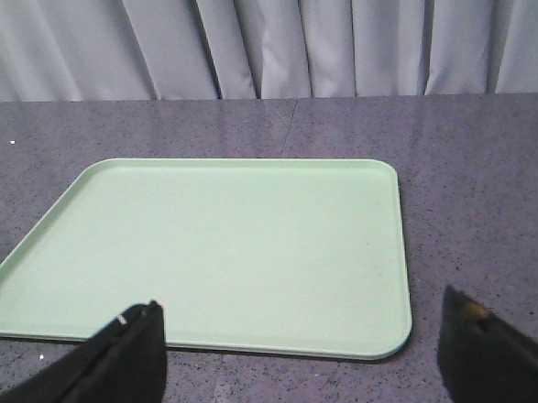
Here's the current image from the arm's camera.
Compute the lateral displacement of the light green tray seen at [261, 255] from the center of the fingertips.
1) right 1.3 in 2) left 1.3 in
Answer: 2
How far must you still advance to be level with the light green tray seen at [261, 255]?
1) 11.3 in 2) 51.0 in 3) 5.3 in 4) 24.0 in
Answer: 1
